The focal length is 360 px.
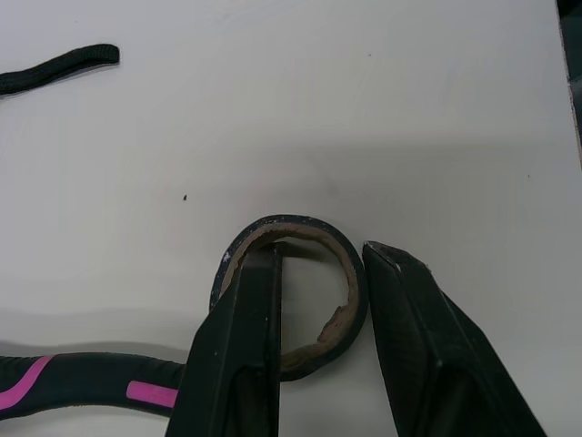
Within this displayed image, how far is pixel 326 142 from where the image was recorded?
10.9 cm

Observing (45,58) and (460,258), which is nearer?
(460,258)

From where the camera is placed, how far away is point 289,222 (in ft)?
0.317

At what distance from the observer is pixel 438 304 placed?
0.219ft

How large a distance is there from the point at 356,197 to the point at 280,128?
0.106 feet

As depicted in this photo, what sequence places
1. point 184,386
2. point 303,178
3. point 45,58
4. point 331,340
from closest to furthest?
point 184,386 < point 331,340 < point 303,178 < point 45,58

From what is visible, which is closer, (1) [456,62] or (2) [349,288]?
(2) [349,288]

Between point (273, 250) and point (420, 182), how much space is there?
0.158 feet

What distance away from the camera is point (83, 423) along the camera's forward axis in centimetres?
9.6

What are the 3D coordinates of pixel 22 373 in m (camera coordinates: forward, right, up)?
(0.092, -0.071, -0.040)

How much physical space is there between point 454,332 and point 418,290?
0.033 feet

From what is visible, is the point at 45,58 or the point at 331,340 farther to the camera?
the point at 45,58

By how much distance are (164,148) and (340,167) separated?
0.057m

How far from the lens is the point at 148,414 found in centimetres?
9.5

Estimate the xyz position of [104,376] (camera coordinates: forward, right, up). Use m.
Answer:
(0.089, -0.048, -0.040)

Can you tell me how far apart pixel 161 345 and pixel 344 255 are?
0.057 meters

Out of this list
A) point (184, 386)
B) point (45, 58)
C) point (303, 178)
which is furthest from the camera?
point (45, 58)

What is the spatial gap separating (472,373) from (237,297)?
0.142ft

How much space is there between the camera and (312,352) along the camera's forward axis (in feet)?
0.279

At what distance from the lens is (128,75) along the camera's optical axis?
0.402 feet

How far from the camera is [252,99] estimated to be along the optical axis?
0.115 meters

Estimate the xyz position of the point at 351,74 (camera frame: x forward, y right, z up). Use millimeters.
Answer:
(115, 19, 47)

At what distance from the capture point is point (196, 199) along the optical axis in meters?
0.107
